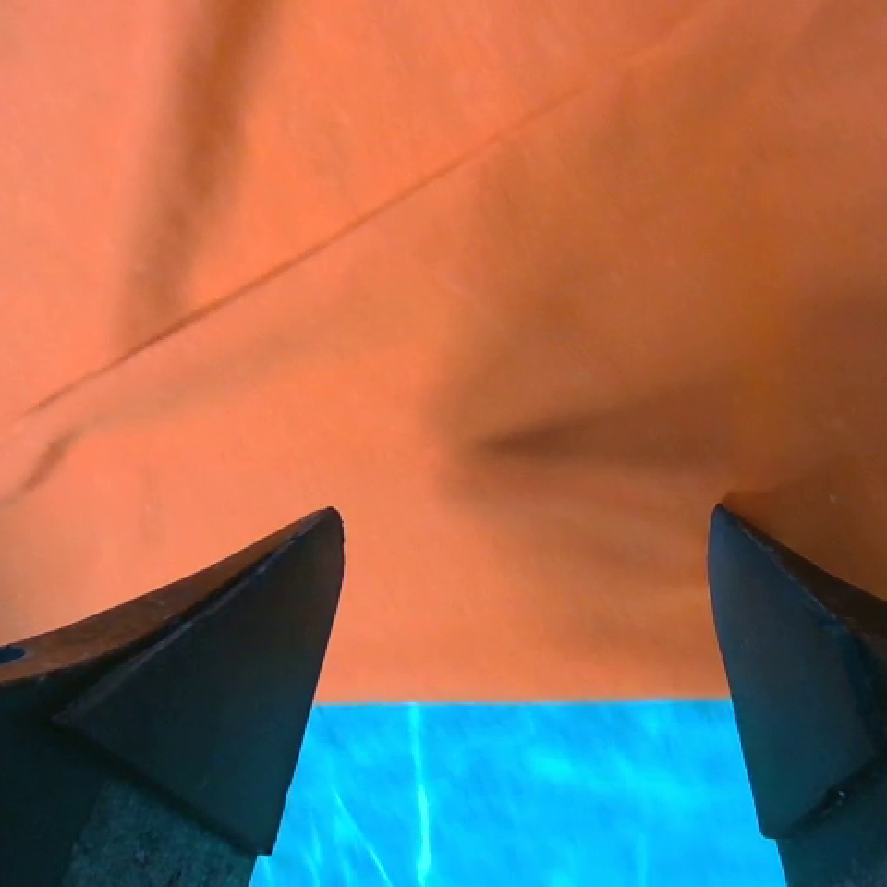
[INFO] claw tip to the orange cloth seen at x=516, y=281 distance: 2 in
